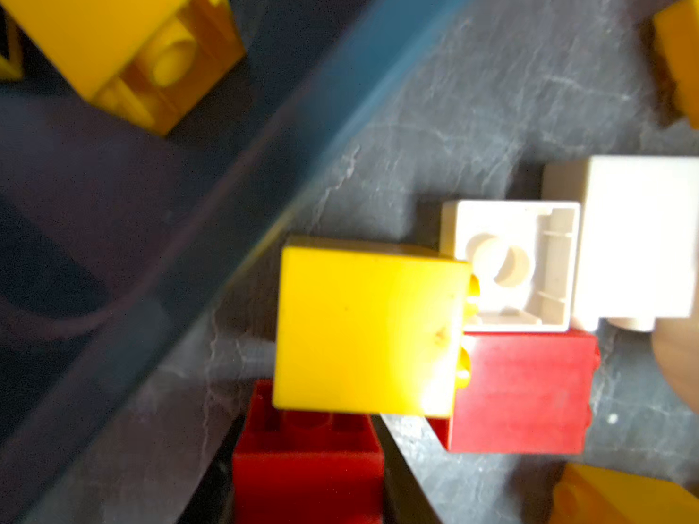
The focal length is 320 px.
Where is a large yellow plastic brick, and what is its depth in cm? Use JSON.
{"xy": [371, 354], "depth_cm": 6.6}
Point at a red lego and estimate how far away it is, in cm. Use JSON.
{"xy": [308, 458], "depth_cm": 6.4}
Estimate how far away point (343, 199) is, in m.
0.093
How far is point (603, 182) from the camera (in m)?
0.079
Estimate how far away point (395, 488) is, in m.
0.062
